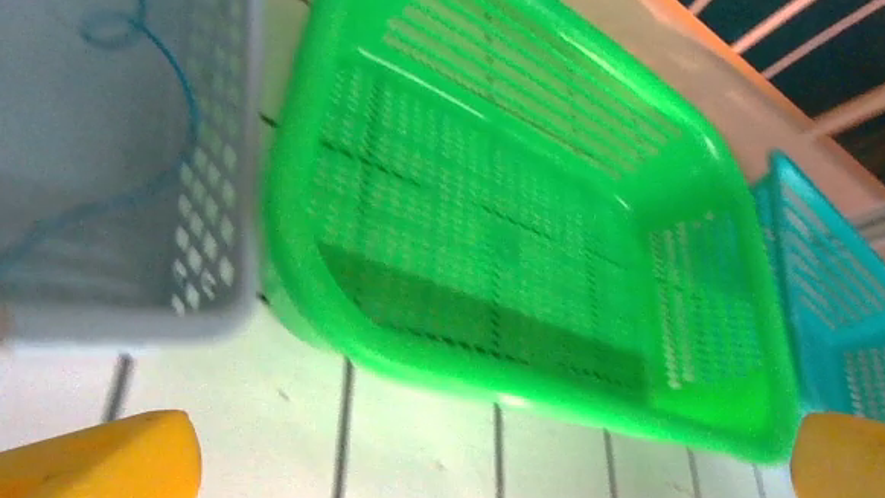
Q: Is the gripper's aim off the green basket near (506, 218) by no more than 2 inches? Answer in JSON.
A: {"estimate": false}
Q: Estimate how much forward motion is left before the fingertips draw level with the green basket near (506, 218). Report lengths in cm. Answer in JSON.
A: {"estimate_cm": 31.0}
